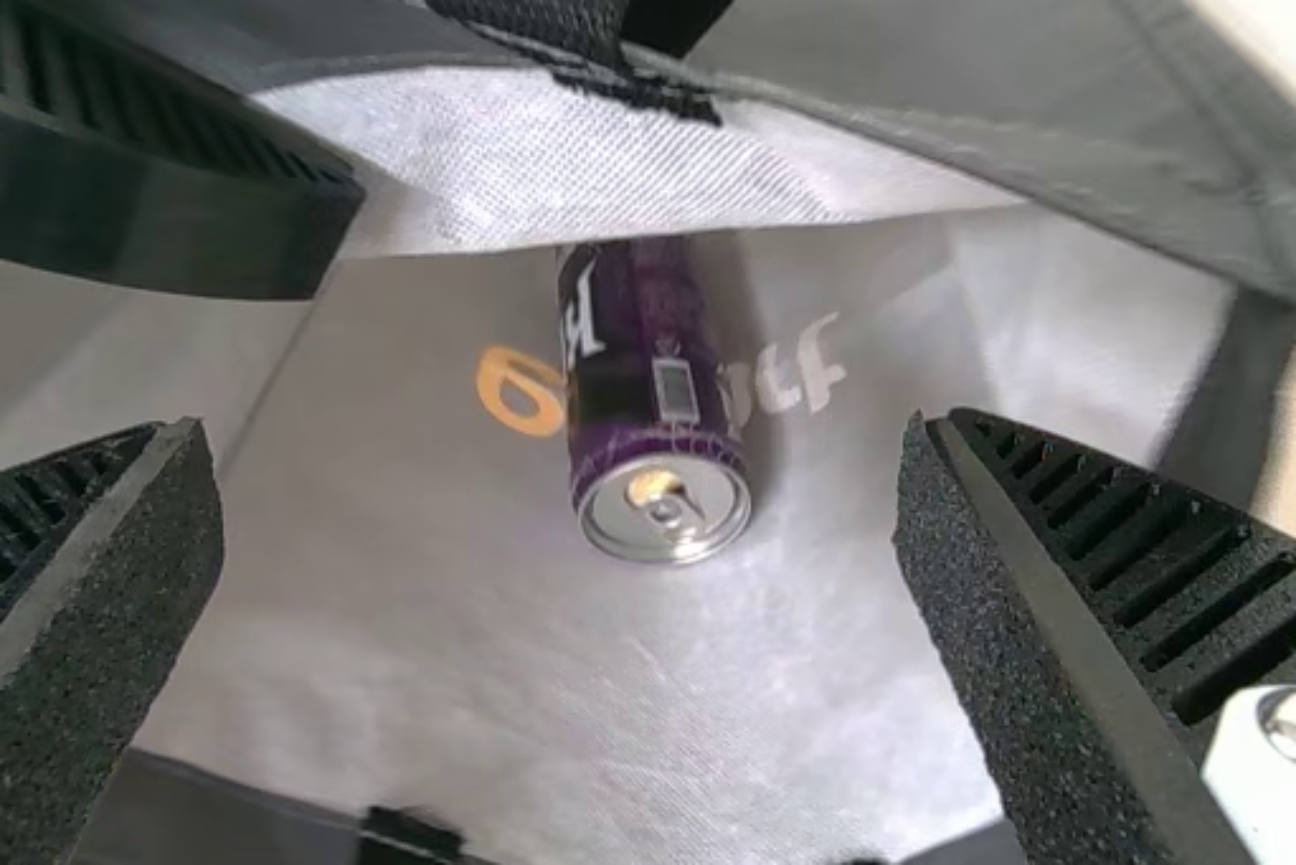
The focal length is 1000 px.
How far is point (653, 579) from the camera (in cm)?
32.5
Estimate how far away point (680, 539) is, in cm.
32.2
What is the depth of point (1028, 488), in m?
0.096
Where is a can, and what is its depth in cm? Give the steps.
Location: (660, 470)
Edges: (567, 408), (724, 396)
Size in the image = sqrt((724 - 567)^2 + (408 - 396)^2) = 157 px
True size: about 5.1 cm
Depth = focal length * true size / size in the image = 1000 * 5.1 / 157 = 32.5 cm
